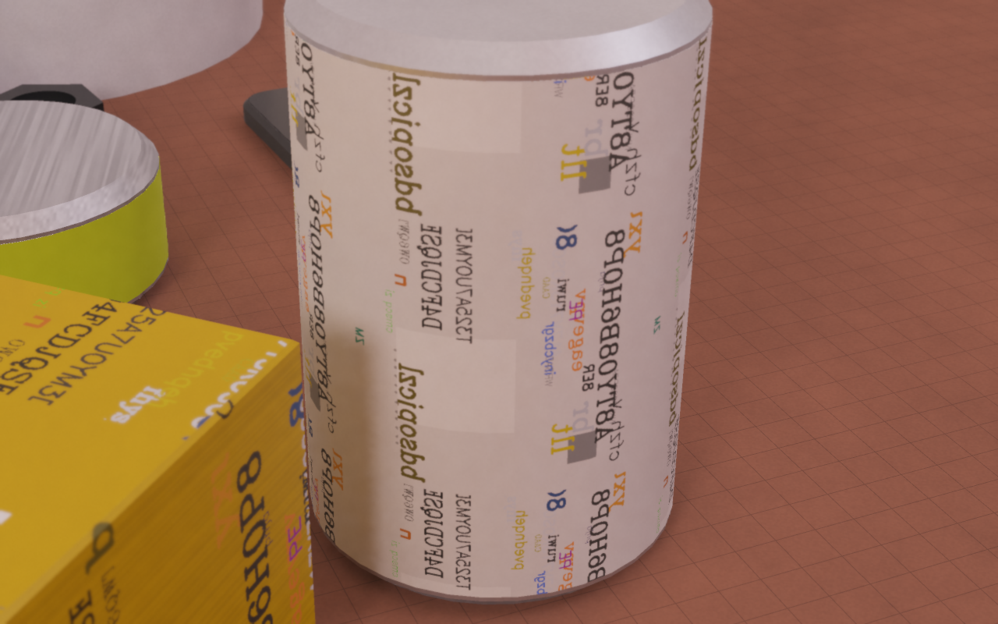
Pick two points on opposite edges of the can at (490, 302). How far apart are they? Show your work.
True span ~ 7.1 cm
Opposite edges: (299, 302), (688, 302)
Apparent span = 688 - 299 = 389 px
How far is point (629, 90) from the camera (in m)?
0.242
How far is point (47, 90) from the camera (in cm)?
47.6
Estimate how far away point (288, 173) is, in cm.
46.4
